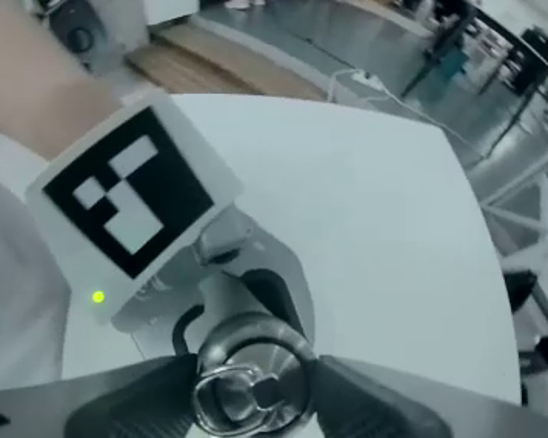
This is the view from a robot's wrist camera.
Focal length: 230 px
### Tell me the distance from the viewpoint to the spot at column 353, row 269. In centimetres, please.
25.8 cm

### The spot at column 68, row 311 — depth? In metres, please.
0.181 m

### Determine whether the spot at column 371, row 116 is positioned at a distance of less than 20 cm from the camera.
no

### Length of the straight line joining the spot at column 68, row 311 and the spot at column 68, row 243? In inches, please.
6.8 in

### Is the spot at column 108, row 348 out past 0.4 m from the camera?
no

